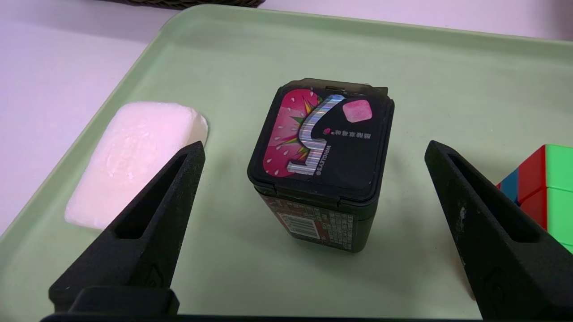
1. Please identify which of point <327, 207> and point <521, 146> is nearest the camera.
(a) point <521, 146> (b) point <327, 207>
(b) point <327, 207>
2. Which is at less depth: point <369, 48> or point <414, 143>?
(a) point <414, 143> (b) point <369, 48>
(a) point <414, 143>
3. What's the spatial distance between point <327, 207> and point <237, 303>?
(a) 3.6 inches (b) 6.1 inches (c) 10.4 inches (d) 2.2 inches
(a) 3.6 inches
